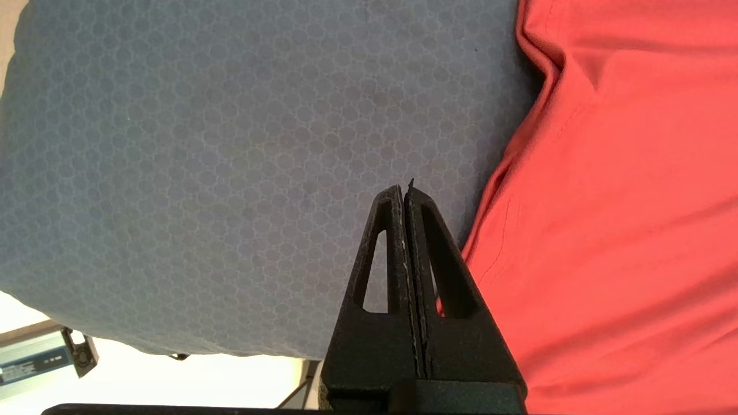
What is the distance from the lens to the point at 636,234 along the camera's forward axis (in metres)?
0.222

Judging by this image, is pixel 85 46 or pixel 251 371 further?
pixel 251 371

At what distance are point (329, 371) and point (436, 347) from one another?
22mm

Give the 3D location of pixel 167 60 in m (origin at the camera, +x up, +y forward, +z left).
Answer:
(0.069, 0.168, 0.091)

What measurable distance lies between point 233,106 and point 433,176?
98mm

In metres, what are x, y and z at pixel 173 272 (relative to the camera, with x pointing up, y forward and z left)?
(-0.030, 0.187, 0.098)

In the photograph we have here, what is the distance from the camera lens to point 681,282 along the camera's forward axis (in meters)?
0.240

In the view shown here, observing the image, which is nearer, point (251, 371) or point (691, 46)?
point (691, 46)

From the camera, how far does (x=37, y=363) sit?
70.8 cm

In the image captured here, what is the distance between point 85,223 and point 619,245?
0.295 meters

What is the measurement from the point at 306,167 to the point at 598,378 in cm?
23.3

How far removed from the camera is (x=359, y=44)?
0.171 meters

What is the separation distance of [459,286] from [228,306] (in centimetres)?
14.5

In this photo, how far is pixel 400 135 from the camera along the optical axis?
6.99 inches

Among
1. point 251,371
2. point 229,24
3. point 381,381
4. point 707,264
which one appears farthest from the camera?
point 251,371

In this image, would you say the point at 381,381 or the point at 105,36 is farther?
the point at 105,36

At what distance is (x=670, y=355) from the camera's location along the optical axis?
244mm

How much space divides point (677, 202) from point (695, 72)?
7.1cm

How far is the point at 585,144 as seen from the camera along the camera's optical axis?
0.193 metres

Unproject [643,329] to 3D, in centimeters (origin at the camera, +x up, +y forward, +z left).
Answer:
(-7.5, 23.8, -17.5)

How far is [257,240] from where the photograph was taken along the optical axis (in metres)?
0.182

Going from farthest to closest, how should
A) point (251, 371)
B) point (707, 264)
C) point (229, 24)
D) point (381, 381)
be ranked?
point (251, 371) > point (707, 264) > point (229, 24) > point (381, 381)

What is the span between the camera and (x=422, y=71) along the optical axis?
0.175m
